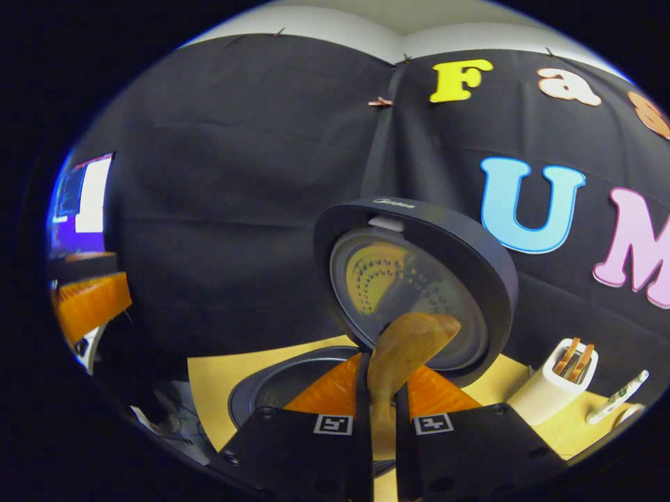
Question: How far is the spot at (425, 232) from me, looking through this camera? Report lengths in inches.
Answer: approx. 4.9 in

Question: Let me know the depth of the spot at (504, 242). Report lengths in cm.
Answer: approx. 50.7 cm

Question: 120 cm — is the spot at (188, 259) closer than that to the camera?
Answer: yes

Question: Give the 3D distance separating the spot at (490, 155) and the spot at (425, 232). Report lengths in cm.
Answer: approx. 62.5 cm

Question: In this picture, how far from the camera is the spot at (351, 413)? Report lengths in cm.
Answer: approx. 6.6 cm

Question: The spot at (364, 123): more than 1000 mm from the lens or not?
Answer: no

